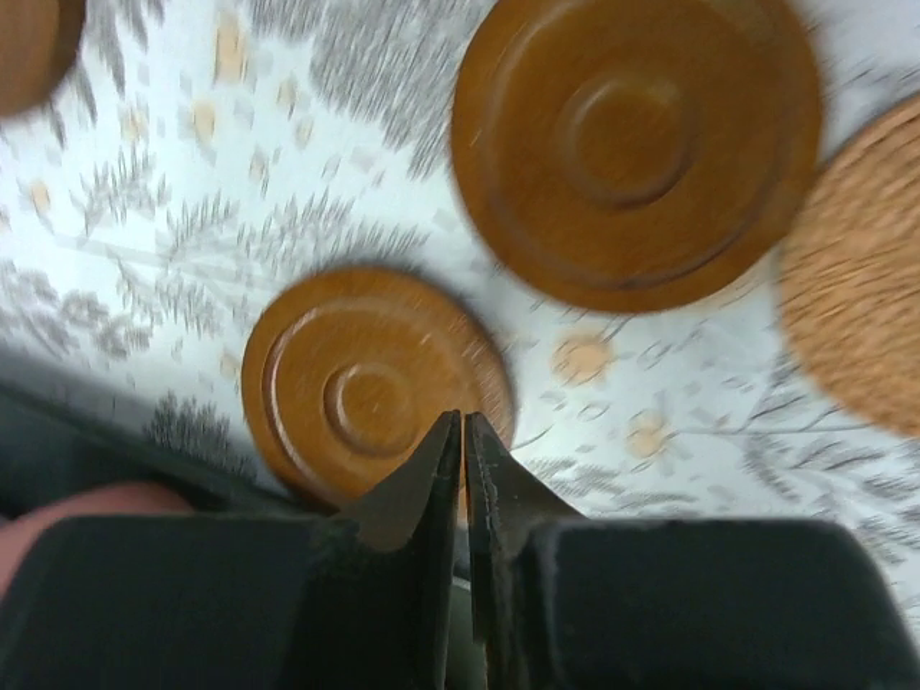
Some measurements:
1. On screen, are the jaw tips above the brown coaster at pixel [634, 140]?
No.
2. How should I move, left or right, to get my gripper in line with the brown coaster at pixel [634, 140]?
To center on the brown coaster at pixel [634, 140], the arm must translate right.
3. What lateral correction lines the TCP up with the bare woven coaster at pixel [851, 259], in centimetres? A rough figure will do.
The side offset from the fingertips to the bare woven coaster at pixel [851, 259] works out to 12 cm right.
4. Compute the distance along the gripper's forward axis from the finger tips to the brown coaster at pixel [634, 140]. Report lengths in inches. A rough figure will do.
The remaining forward travel before the fingers are even with the brown coaster at pixel [634, 140] is 3 in.
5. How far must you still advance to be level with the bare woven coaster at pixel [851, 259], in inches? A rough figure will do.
Along the gripper's pointing direction, the bare woven coaster at pixel [851, 259] lies ahead of the fingertips by 2 in.
